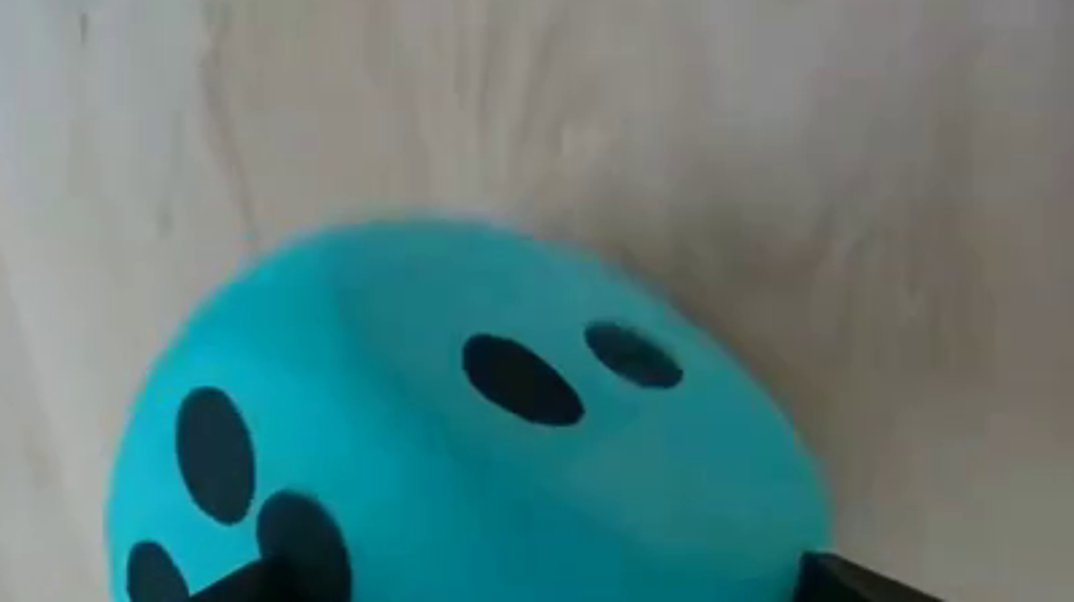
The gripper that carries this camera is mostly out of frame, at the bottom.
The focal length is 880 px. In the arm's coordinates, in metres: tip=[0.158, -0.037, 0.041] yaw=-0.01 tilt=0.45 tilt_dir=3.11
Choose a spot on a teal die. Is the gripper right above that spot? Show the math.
Teal die: pixel (449, 587)
Spot straight below the gripper: (536, 585)
Gap right in the picture ~ -0.001 m
Gap up in the picture ~ 0.012 m
Picture right, in the arm's axes = (cos(yaw), sin(yaw)) = (cos(-0.01), sin(-0.01)) = (1.000, -0.010)
Picture up, in the arm's axes = (-sin(yaw), cos(yaw)) = (0.010, 1.000)
Move = gap right * picture right + gap up * picture up = -0.001 * (1.000, -0.010) + 0.012 * (0.010, 1.000) = (-0.001, 0.012) m
New position = tip + move = (0.158, -0.037) + (-0.001, 0.012) = (0.157, -0.025) m
Length of the move = sqrt((-0.001)**2 + 0.012**2) = 0.012 m
Lined up (within 0.02 m)? 0.012 < 0.02, so yes
